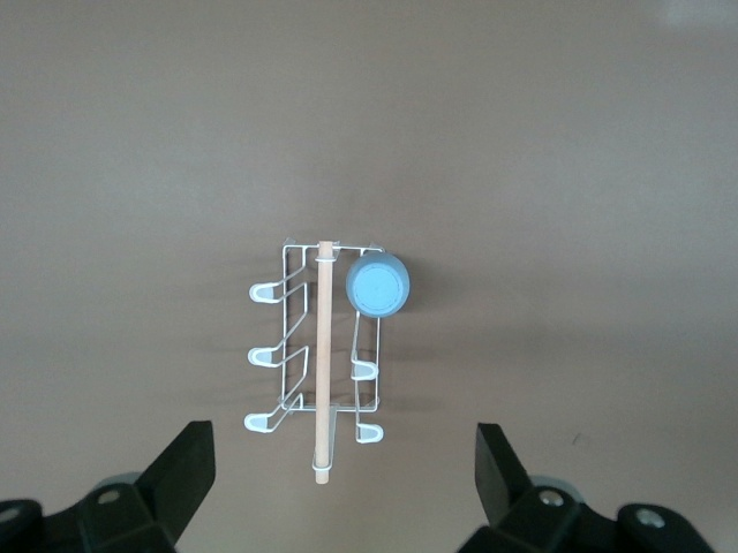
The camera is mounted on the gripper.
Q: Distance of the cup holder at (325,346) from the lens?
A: From where the picture was taken, the cup holder at (325,346) is about 44.3 cm away.
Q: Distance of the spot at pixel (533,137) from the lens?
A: From where the picture was taken, the spot at pixel (533,137) is about 58.8 cm away.
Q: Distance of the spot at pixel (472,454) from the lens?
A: From where the picture was taken, the spot at pixel (472,454) is about 64.6 cm away.
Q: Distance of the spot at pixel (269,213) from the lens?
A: From where the picture was taken, the spot at pixel (269,213) is about 59.1 cm away.
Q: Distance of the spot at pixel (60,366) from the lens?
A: From where the picture was taken, the spot at pixel (60,366) is about 60.9 cm away.
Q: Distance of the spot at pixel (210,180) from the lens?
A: From where the picture was taken, the spot at pixel (210,180) is about 58.3 cm away.
